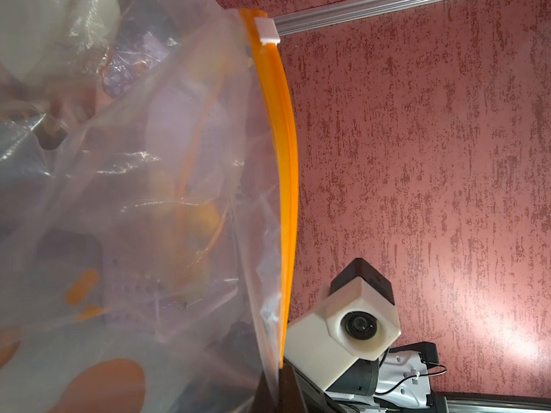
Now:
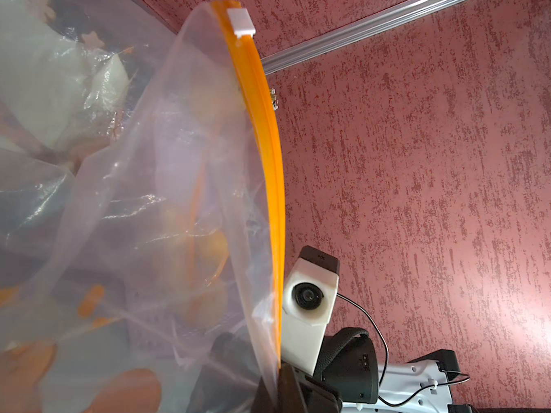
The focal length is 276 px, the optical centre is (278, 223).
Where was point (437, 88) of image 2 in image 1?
[439, 81]
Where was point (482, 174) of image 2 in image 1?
[469, 174]
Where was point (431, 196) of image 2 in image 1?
[418, 189]
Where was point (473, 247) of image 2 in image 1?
[450, 243]
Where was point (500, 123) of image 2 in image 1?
[492, 125]
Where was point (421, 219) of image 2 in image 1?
[406, 211]
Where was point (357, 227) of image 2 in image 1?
[343, 212]
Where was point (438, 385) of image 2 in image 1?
[419, 376]
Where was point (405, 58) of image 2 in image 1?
[412, 44]
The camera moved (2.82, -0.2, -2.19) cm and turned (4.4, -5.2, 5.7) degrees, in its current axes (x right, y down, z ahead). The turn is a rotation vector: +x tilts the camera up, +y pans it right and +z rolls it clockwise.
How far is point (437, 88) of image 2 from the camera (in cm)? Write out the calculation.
In image 1: (439, 81)
Lens distortion: small, but non-square pixels can throw off triangulation
Estimated depth ≈ 72.2 cm
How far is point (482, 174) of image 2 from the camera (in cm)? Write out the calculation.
In image 1: (469, 174)
Lens distortion: small
With the camera's turn undone = (469, 174) rotated by (-4.4, 5.2, -5.7) degrees = (500, 172)
Parallax in x = 500 − 482 = 18 px
Pixels from centre = 500 − 278 = 222 px
Depth = (focal length × move right − pixels from centre × move ahead) / parallax = (276 × 2.82 − 222 × (-2.19)) / 18 = (778.32 − (-486.18)) / 18 = 1264.5 / 18 = 70.2 cm
